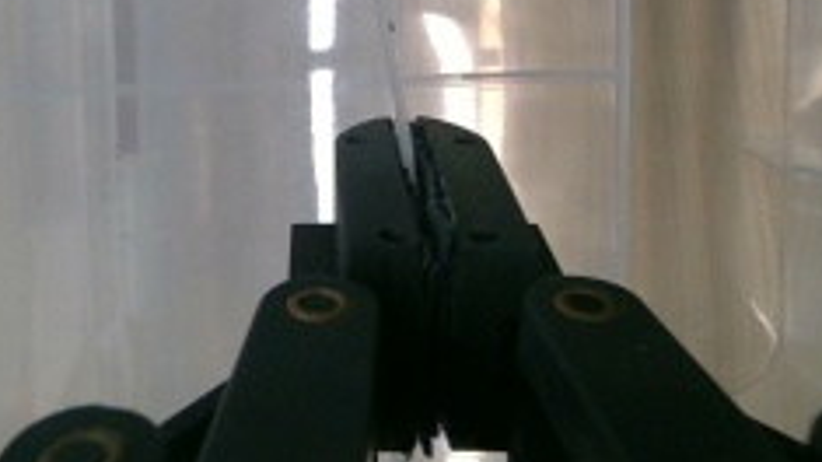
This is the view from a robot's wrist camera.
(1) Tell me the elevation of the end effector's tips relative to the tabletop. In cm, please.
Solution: 18.0
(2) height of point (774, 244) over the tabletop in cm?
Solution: 0.0
